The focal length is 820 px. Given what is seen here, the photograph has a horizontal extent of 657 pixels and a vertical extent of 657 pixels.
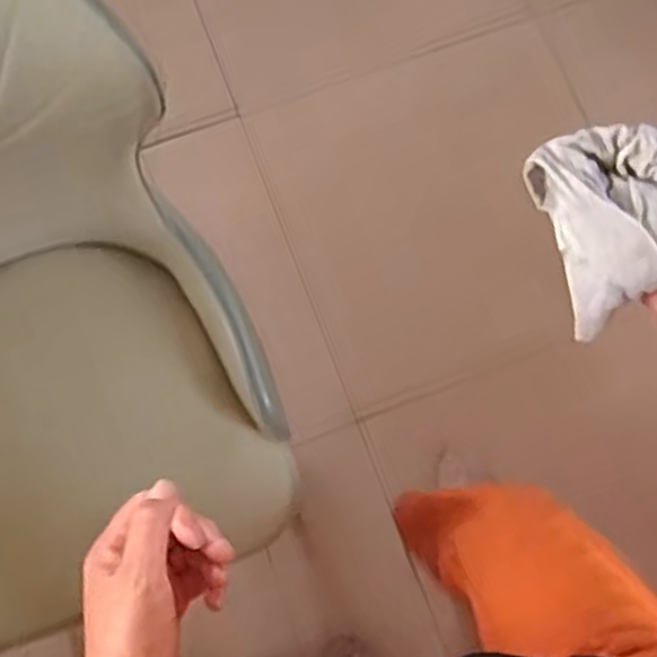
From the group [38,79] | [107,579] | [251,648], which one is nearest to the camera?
[107,579]

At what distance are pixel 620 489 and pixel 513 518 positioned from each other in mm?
961

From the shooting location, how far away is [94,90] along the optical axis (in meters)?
0.701

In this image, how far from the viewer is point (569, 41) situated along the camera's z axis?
5.275ft

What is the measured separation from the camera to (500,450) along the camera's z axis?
1.869 m

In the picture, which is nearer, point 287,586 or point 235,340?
point 235,340

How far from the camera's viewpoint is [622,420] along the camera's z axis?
5.497 ft

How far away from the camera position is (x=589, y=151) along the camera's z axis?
44.9cm

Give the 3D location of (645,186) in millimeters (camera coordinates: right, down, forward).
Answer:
(169, -76, 433)

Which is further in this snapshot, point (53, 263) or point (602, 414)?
point (602, 414)

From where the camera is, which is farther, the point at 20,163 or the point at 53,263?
the point at 53,263

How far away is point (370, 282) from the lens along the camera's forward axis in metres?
1.946

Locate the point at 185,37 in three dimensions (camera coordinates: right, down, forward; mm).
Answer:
(-289, -588, 1621)

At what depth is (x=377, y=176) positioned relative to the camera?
1.885 metres

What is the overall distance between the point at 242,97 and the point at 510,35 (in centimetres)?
63.5

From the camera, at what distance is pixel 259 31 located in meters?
1.850

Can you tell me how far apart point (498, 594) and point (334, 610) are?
601 millimetres

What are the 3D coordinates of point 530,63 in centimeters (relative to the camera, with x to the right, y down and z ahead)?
(40.9, -53.8, 163.5)

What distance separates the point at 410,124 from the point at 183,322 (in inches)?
41.13

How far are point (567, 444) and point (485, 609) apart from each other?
102.0 centimetres

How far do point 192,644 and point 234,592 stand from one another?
0.323 ft

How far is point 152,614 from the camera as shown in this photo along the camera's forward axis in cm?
43.4

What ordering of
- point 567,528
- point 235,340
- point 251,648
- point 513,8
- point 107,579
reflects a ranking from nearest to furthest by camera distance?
point 107,579
point 567,528
point 235,340
point 251,648
point 513,8
